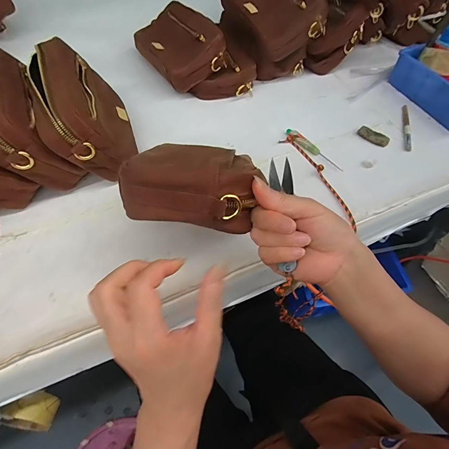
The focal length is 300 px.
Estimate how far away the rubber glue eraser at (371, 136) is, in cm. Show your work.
Opposite edges: (358, 129), (388, 144)
Real size across the view ≈ 5.7 cm
Size in pixels = √((388 − 358)² + (144 − 129)²) = 34 px
Distance = focal length × real size ÷ size in pixels = 300 × 5.7 ÷ 34 = 50.3 cm
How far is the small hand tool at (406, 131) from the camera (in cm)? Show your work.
Opposite edges: (404, 104), (408, 151)
Real size across the view ≈ 8.5 cm
Size in pixels = √((408 − 404)² + (151 − 104)²) = 47 px
Distance = focal length × real size ÷ size in pixels = 300 × 8.5 ÷ 47 = 54.3 cm
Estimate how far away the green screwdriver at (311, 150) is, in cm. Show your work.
Opposite edges: (287, 129), (341, 171)
Real size across the view ≈ 11.1 cm
Size in pixels = √((341 − 287)² + (171 − 129)²) = 68 px
Distance = focal length × real size ÷ size in pixels = 300 × 11.1 ÷ 68 = 49.0 cm
